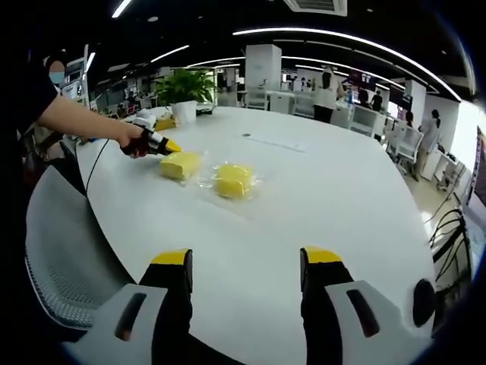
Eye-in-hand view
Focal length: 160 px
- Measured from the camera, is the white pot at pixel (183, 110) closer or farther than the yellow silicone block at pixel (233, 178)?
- Farther.
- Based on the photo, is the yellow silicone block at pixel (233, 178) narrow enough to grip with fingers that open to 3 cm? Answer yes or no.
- No.
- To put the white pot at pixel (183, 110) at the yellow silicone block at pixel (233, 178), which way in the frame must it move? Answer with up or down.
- Down.
